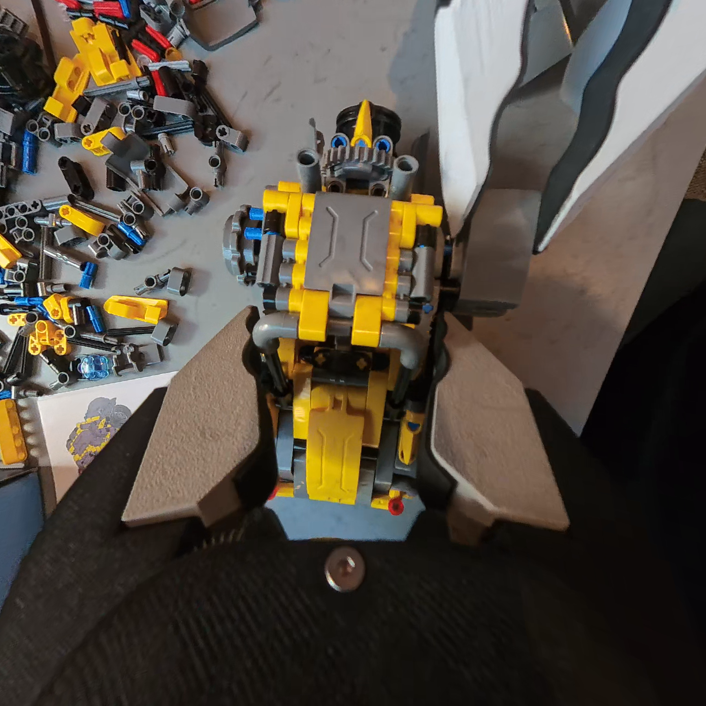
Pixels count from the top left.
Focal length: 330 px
Q1. Please report the distance between the lens and the spot at pixel (29, 390). (Unit: cm)
A1. 19.8

Q2. What is the distance between the camera and the spot at pixel (467, 277), in cm?
A2. 12.5

Q3. Which is the far one, the spot at pixel (86, 694) or the spot at pixel (21, 0)?
A3. spot at pixel (21, 0)

Q4. Camera-wise, the spot at pixel (304, 416) or the spot at pixel (489, 98), which is closer?
A4. spot at pixel (489, 98)

